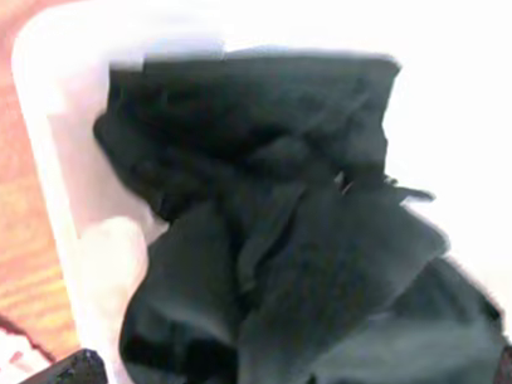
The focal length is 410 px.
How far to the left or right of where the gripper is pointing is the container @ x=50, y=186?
Left by 18.1 cm.
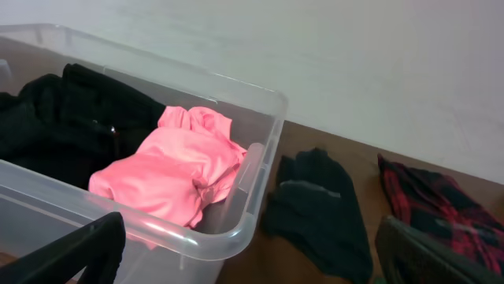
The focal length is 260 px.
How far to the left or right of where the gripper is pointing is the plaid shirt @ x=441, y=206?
Right by 29.2 cm.
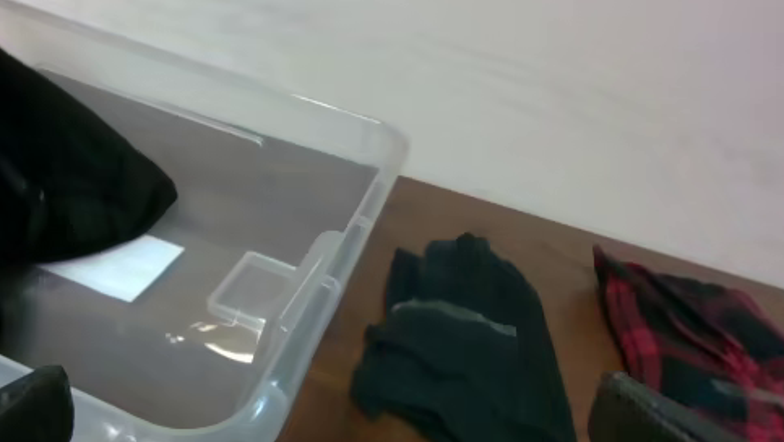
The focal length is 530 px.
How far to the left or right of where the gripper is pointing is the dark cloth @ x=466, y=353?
Right by 8.3 cm.
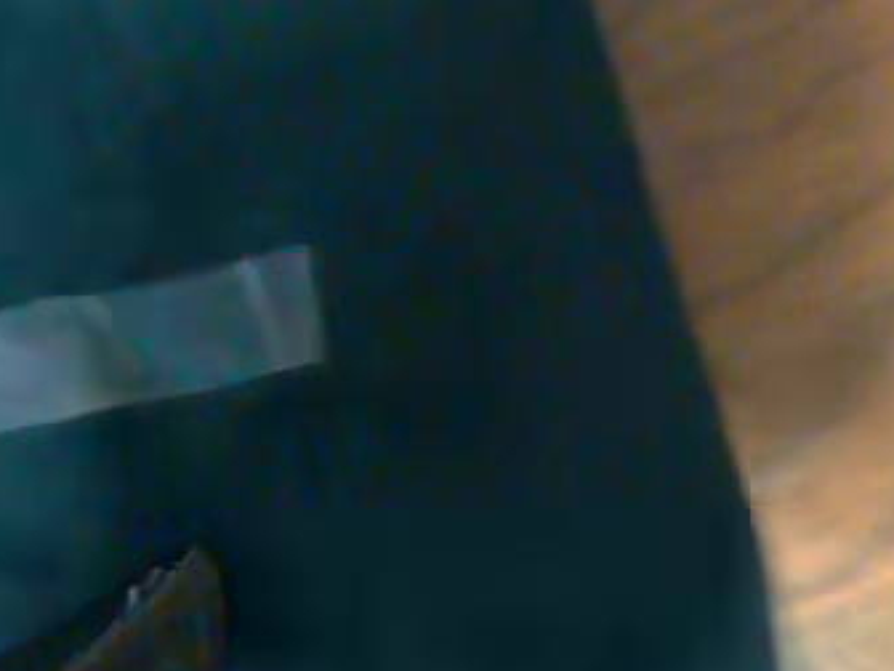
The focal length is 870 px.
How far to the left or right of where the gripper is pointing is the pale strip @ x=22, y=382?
Left by 7.8 cm.
